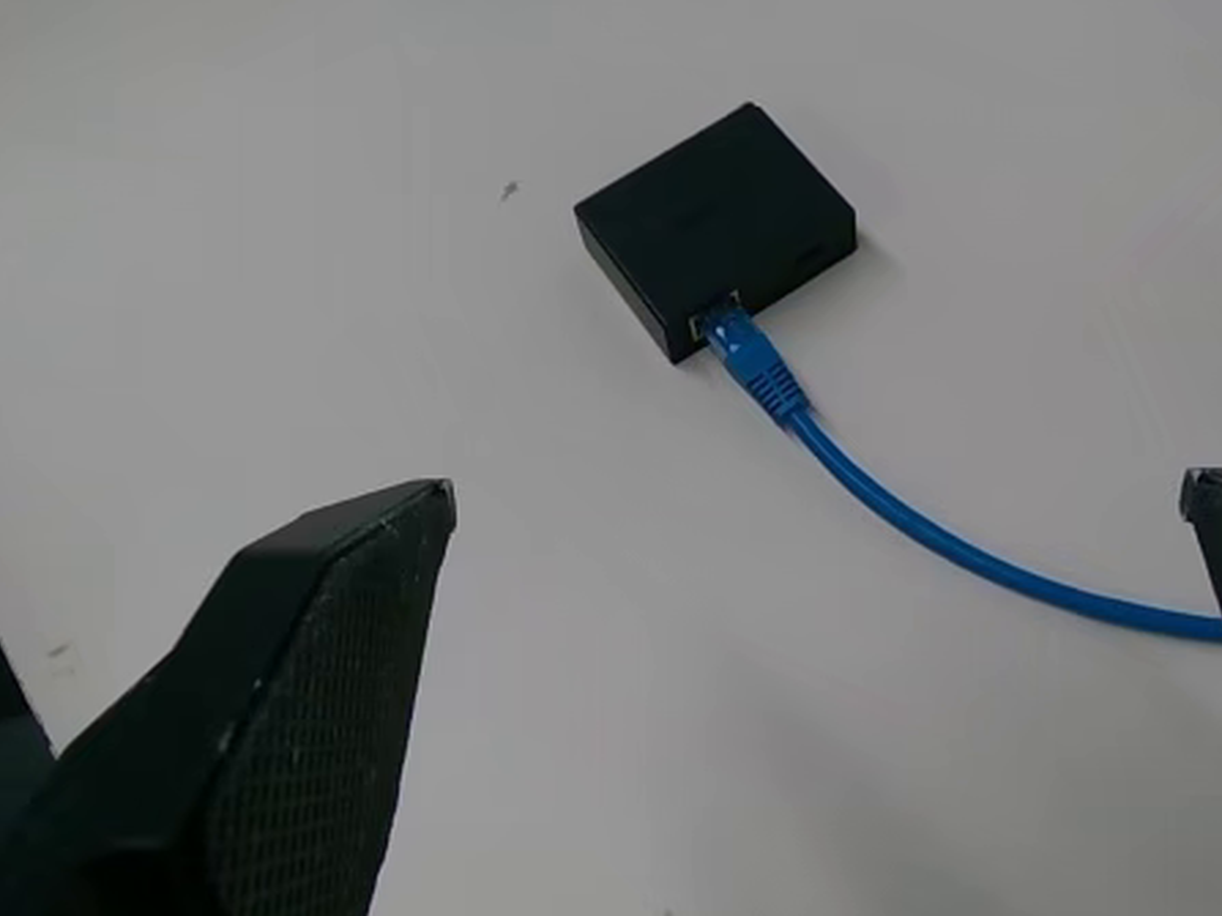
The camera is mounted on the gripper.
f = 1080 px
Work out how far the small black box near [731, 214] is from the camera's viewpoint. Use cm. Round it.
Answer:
It's about 25 cm away.
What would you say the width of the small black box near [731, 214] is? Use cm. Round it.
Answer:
Best guess: 5 cm.
